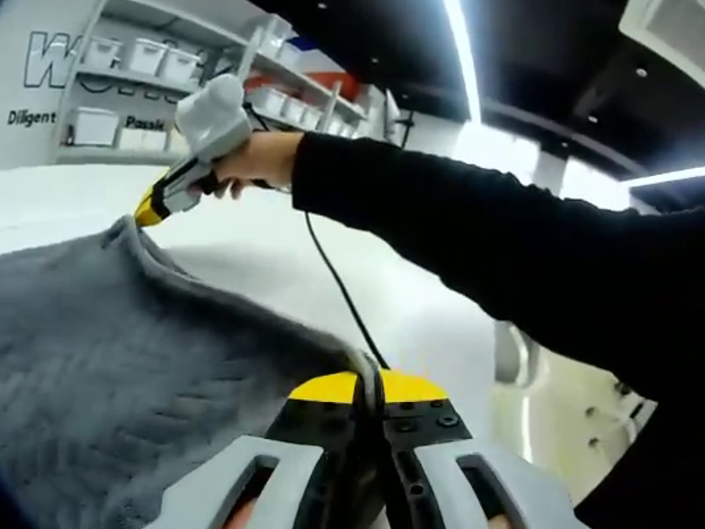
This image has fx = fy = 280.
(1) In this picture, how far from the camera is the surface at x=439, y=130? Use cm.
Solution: I'd say 505.4 cm.
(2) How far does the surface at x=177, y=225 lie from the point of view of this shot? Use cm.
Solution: 38.8 cm from the camera.
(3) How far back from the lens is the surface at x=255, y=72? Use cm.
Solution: It's 255.4 cm away.
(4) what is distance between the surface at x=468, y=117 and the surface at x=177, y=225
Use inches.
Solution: Roughly 229.6 in in a straight line.
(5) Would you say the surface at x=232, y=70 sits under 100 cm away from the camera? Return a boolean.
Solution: false
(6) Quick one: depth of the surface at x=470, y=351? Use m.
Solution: Close to 0.295 m.
